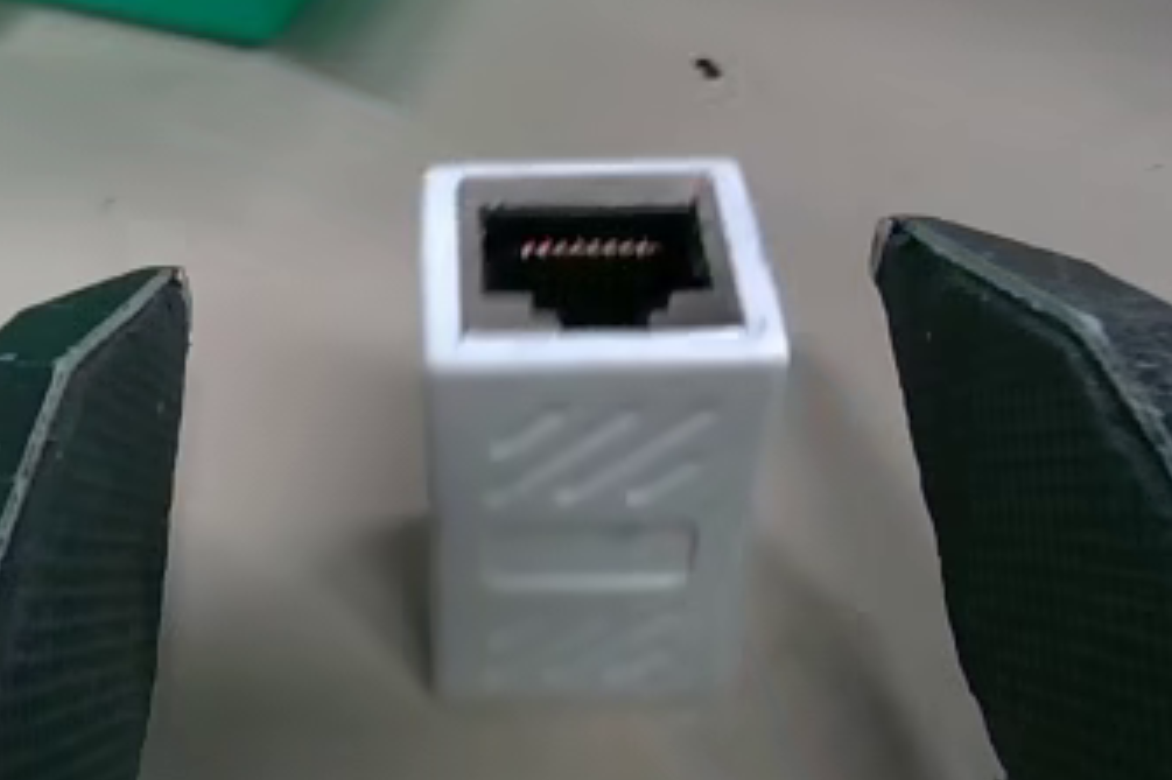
The physical width of the white coupler comes out to 0.020 m.
From one end to the other, the white coupler is roughly 0.037 m.
